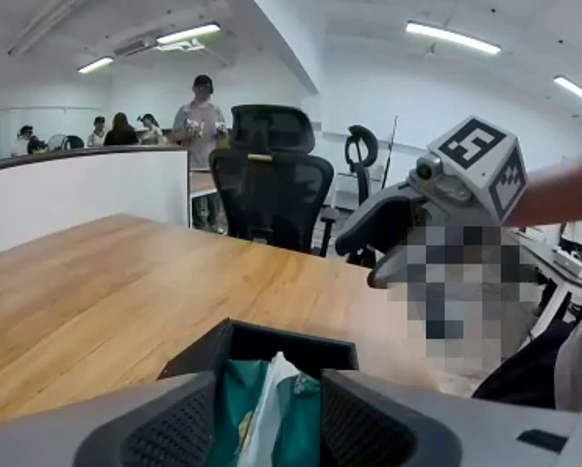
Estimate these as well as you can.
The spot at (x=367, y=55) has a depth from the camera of 360.4 cm.
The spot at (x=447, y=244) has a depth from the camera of 18.9 cm.
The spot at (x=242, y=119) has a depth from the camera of 82.6 cm.
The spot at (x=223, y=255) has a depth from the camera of 55.4 cm.
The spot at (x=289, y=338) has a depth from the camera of 20.5 cm.
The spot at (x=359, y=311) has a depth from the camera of 40.4 cm.
